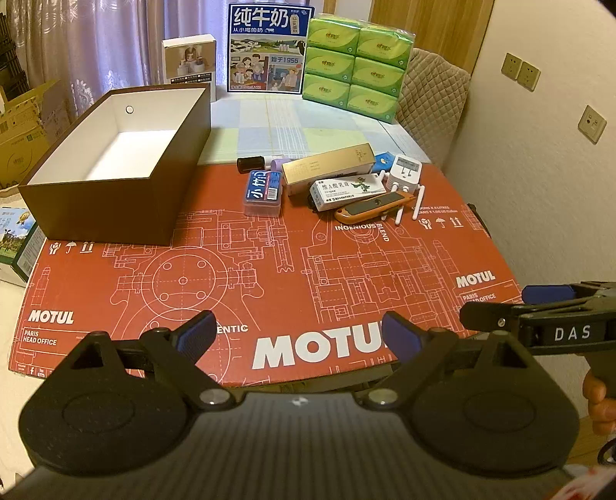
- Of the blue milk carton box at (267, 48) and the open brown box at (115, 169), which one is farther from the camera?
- the blue milk carton box
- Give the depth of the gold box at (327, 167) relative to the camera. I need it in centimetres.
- approximately 42.1 centimetres
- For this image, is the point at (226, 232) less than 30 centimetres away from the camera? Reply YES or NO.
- NO
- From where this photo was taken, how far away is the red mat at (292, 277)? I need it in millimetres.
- approximately 366 millimetres
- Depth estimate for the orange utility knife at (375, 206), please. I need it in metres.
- approximately 0.440 metres
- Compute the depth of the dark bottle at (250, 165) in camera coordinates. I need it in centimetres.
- approximately 50.1 centimetres
